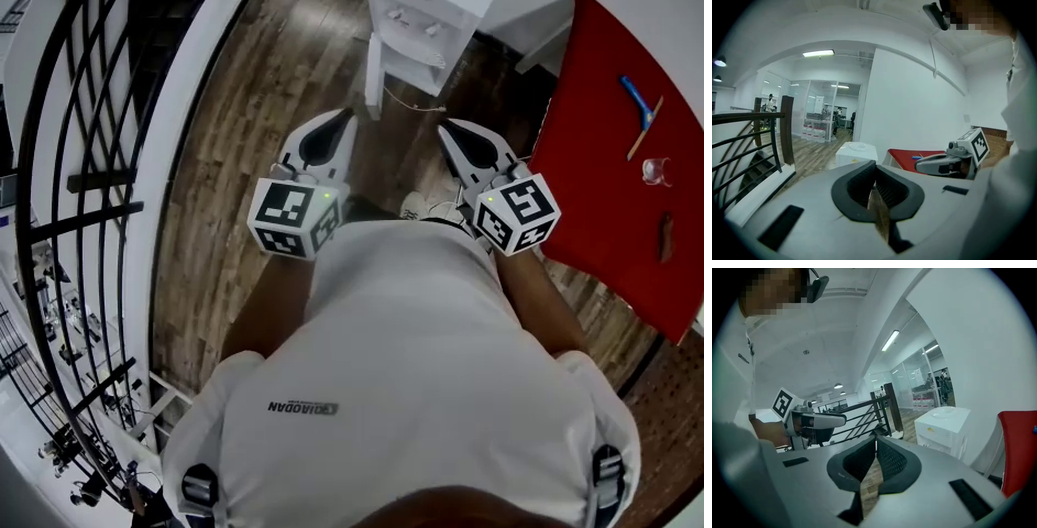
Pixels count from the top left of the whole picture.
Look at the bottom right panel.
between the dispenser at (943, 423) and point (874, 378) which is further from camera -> point (874, 378)
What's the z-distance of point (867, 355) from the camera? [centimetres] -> 194.1
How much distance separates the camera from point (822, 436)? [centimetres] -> 17.9
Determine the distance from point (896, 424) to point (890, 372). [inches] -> 136.6
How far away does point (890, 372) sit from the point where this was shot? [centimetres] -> 440.7
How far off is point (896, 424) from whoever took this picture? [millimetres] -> 1708
